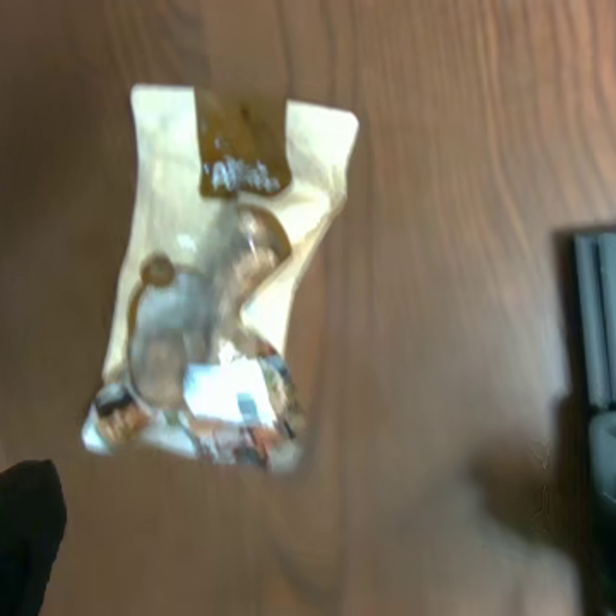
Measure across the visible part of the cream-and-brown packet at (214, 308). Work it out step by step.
Real span ~ 22.2 cm
Endpoints: (193, 457), (246, 98)
Span in the image = sqrt((246 - 193)**2 + (457 - 98)**2) = 363 px
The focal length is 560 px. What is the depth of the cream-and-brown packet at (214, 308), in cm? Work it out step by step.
Depth = focal length * real span / span in the image = 560 * 22.2 / 363 = 34.2 cm
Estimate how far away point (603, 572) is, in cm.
32.0
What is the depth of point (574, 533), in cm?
34.6
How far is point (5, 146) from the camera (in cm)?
36.3
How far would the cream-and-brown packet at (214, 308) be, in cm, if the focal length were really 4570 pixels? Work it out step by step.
Depth = focal length * real span / span in the image = 4570 * 22.2 / 363 = 279.5 cm
